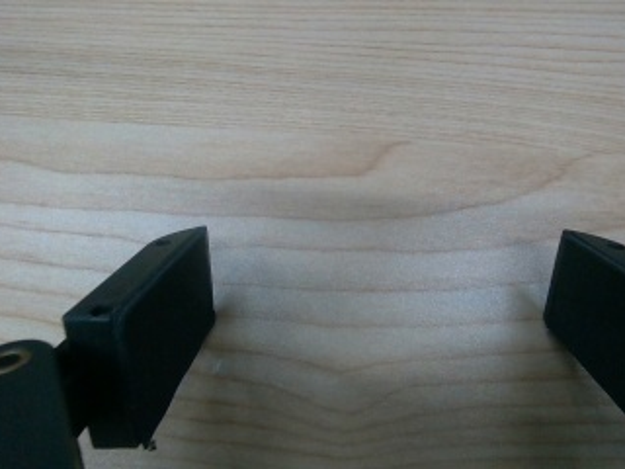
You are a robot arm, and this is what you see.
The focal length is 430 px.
(1) Distance of the spot at (260, 79) from the lens? Roughly is fine.
Solution: 179 mm
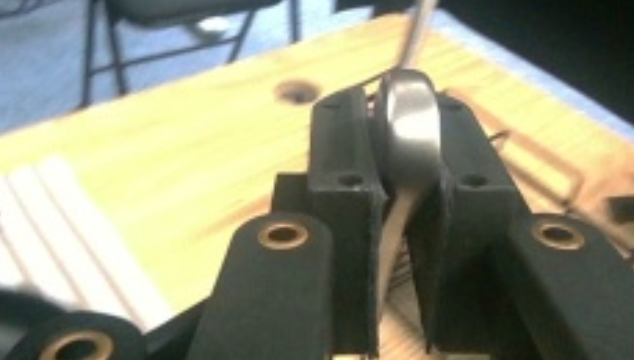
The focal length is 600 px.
(2) Distance of the spot at (588, 1) from the lens? Roughly is fine.
Solution: 1421 mm
